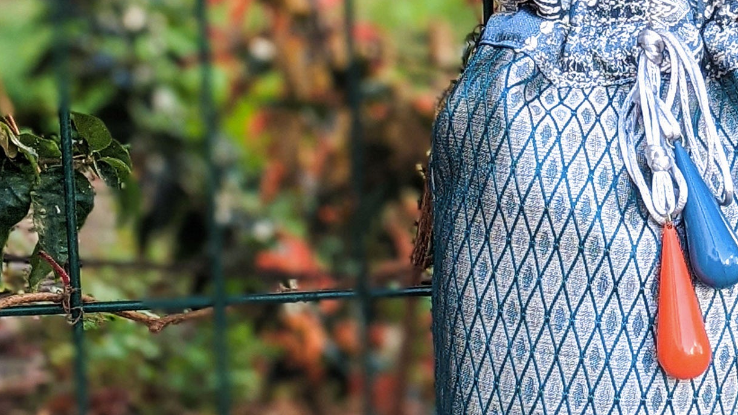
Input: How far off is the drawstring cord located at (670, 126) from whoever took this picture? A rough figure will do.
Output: roughly 72 centimetres
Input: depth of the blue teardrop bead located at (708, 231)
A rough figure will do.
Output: roughly 72 centimetres
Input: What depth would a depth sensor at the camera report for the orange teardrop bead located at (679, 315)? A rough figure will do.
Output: roughly 71 centimetres
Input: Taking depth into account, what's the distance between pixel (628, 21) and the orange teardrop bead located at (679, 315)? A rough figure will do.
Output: roughly 9 centimetres
